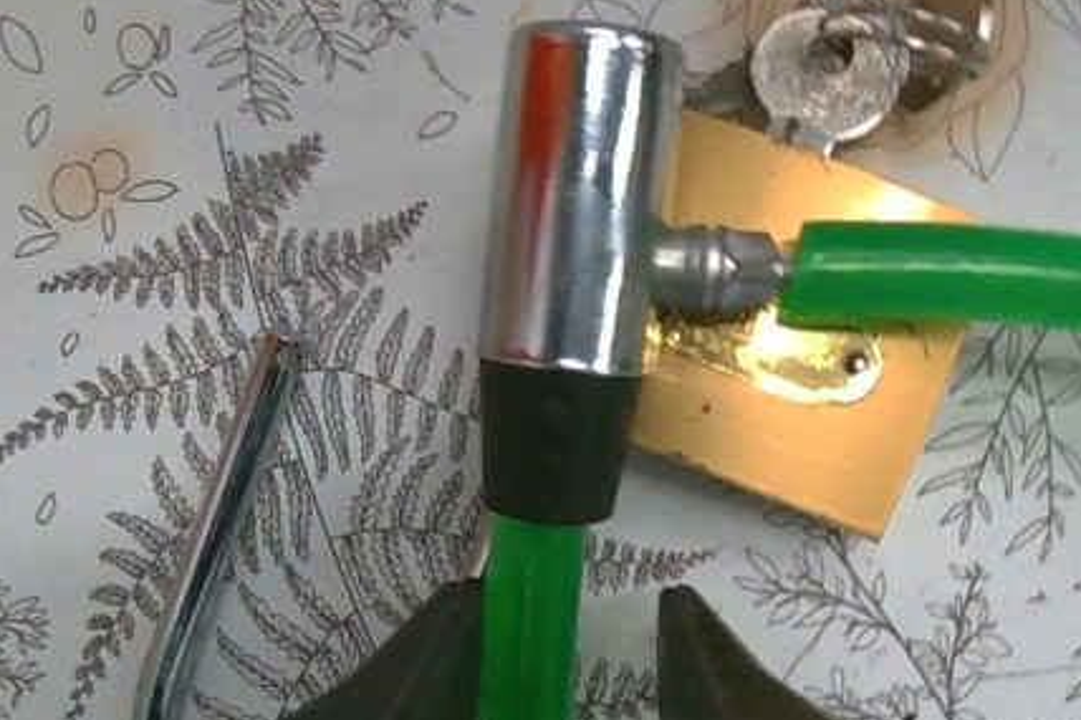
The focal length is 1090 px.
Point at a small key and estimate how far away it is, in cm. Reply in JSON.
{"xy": [829, 61], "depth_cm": 15.0}
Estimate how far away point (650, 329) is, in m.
0.14
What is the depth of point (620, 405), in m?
0.13
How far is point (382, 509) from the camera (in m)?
0.16
